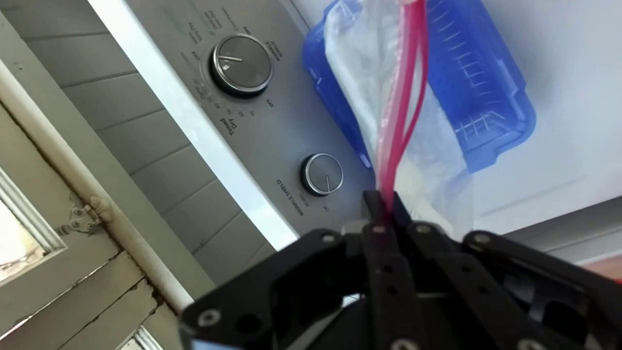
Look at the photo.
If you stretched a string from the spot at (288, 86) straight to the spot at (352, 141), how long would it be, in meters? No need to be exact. Roughly 0.11 meters.
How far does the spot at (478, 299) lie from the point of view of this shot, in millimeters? The spot at (478, 299) sits about 85 millimeters away.
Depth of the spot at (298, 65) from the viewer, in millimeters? The camera is 441 millimeters from the spot at (298, 65).
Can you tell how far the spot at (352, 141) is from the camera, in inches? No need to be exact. The spot at (352, 141) sits about 18 inches away.
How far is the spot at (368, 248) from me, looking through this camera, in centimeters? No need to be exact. Looks like 11 centimeters.
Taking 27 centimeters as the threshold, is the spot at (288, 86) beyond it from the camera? yes
